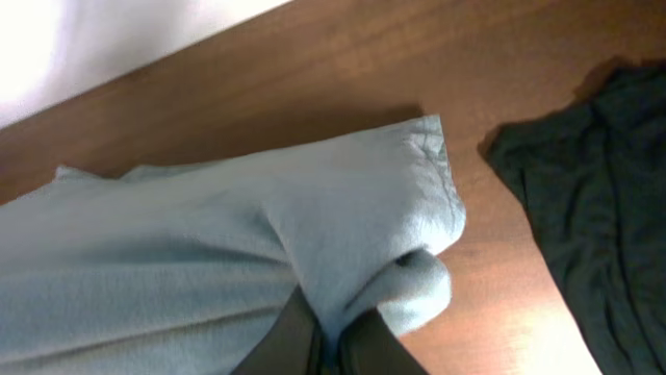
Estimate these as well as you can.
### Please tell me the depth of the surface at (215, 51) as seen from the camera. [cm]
Approx. 53.0 cm.

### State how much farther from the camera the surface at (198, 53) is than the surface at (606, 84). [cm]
Approx. 14.4 cm.

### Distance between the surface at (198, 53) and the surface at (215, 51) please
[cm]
Approx. 3.2 cm.

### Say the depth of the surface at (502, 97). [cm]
Approx. 43.0 cm.

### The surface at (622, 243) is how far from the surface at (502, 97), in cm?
Approx. 21.7 cm.

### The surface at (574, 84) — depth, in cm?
Approx. 41.1 cm.

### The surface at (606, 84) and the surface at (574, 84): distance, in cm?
Approx. 3.0 cm.

